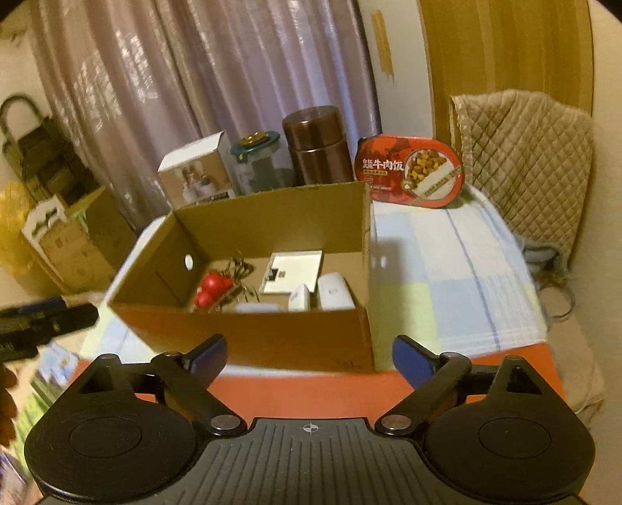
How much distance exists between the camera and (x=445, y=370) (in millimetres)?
79

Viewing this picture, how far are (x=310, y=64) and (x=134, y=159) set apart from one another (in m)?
1.127

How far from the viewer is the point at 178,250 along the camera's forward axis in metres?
0.471

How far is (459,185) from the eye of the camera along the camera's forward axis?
1.470 ft

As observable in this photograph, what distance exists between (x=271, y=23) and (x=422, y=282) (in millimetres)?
1283

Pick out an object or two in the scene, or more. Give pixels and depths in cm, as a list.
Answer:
- pastel checked tablecloth [447,295]: 36.7 cm

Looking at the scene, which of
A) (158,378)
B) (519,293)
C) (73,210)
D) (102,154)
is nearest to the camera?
(158,378)

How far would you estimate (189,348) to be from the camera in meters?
0.354

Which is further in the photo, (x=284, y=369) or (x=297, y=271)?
(x=297, y=271)

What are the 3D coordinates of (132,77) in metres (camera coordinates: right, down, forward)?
(-0.932, -1.008, 1.067)

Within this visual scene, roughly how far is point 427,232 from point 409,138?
0.170m

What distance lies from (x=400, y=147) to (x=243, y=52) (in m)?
1.109

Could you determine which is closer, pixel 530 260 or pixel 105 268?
pixel 530 260

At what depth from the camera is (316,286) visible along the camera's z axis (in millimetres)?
434

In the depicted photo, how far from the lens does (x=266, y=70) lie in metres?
1.105

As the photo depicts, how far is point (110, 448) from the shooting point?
0.040 meters

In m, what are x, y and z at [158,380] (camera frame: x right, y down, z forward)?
(-0.047, 0.035, 0.077)

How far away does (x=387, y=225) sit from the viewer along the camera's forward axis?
501 mm
